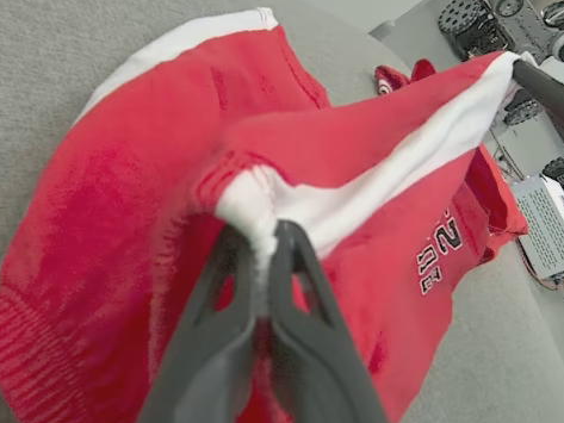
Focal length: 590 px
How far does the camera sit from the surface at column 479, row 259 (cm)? 47.3 centimeters
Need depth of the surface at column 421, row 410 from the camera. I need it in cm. 32.5 centimeters
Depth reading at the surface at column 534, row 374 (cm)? 51.3 centimeters
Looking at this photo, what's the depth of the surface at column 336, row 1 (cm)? 107.0 centimeters
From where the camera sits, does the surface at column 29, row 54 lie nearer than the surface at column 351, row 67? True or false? true
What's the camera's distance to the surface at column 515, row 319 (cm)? 53.3 centimeters
